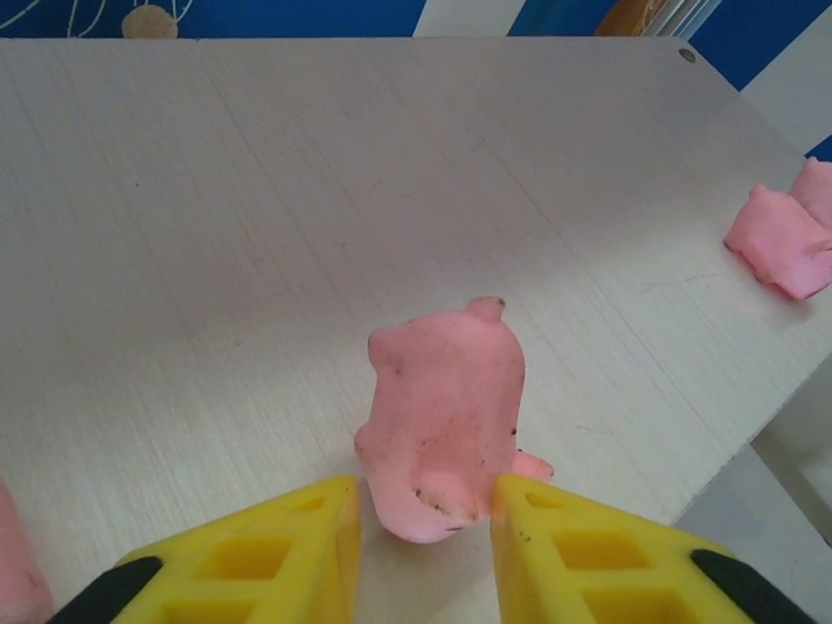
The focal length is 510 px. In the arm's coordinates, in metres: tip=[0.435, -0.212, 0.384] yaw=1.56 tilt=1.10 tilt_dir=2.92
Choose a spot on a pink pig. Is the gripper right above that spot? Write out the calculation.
Pink pig: at (441, 429)
Where the gripper would land: (425, 501)
Gap right in the image ≈ -0.003 m
Gap up in the image ≈ 0.008 m
Image right, in the arm's axes = (cos(yaw), sin(yaw)) = (cos(1.56), sin(1.56)) = (0.011, 1.000)
Image up, in the arm's axes = (-sin(yaw), cos(yaw)) = (-1.000, 0.011)
Move = gap right * image right + gap up * image up = -0.003 * (0.011, 1.000) + 0.008 * (-1.000, 0.011) = (-0.008, -0.003) m
Goal = tip + move = (0.435, -0.212) + (-0.008, -0.003) = (0.427, -0.215) m
Distance to move = sqrt((-0.008)^2 + (-0.003)^2) = 0.009 m
Lined up (within 0.02 m)? 0.009 < 0.02, so yes
